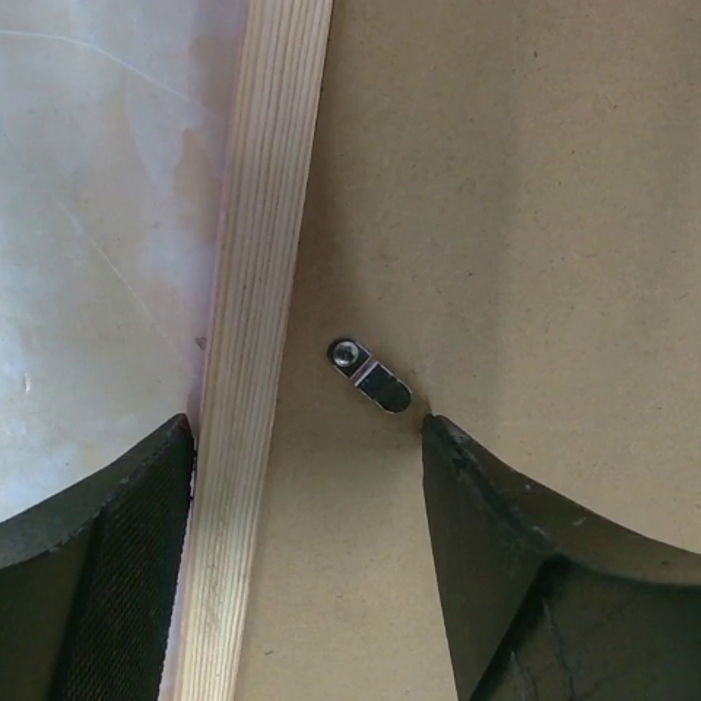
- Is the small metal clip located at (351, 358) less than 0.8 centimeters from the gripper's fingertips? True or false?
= false
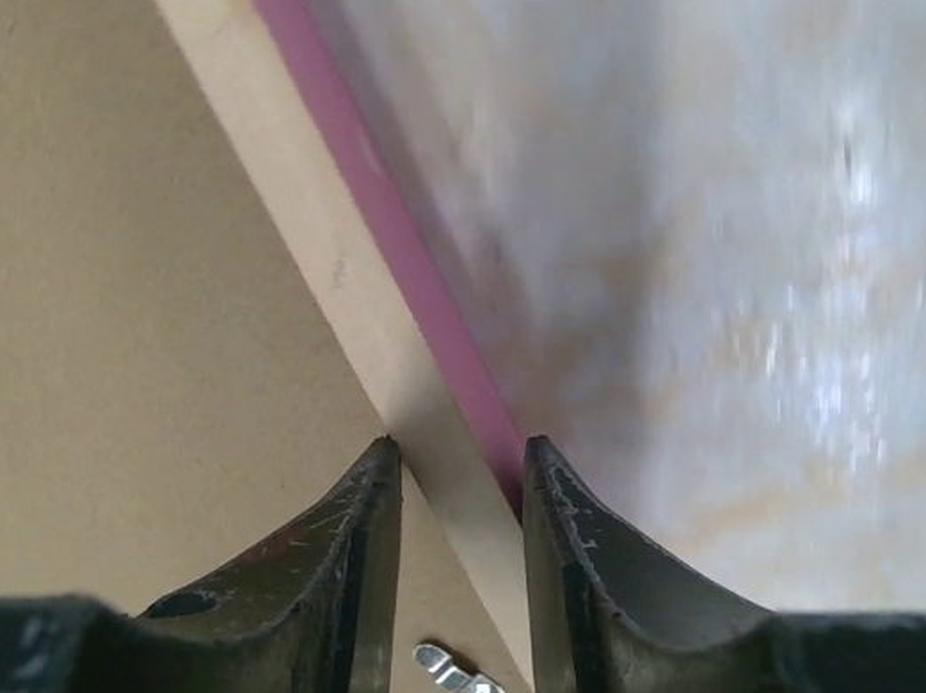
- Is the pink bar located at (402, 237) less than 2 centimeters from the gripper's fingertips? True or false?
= false
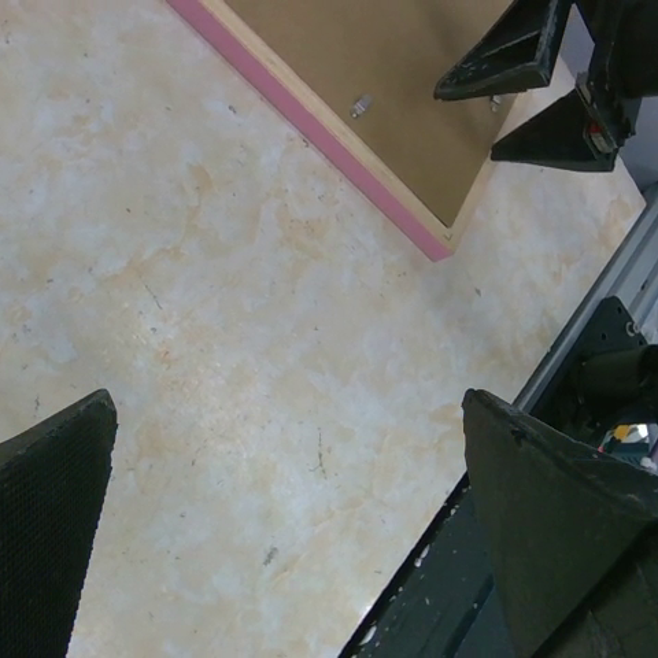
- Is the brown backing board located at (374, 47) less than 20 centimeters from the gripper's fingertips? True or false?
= false
